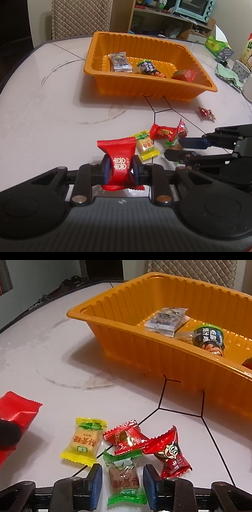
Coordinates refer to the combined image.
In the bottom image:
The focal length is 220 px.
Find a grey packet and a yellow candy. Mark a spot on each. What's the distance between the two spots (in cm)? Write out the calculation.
Grey packet: at (165, 321), depth ≈ 28.3 cm
Yellow candy: at (84, 443), depth ≈ 18.8 cm
Gap across the image ≈ 18.3 cm
Depth gap = 28.3 - 18.8 = 9.5 cm
Distance = sqrt(gap across the image^2 + depth gap^2) = sqrt(18.3^2 + 9.5^2) = 20.6 cm
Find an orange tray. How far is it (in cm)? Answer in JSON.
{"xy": [208, 387], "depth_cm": 21.3}
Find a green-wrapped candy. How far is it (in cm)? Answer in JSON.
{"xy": [124, 475], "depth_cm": 14.3}
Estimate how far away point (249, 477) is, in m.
0.167
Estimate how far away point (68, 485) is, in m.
0.088
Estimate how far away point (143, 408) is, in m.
0.224
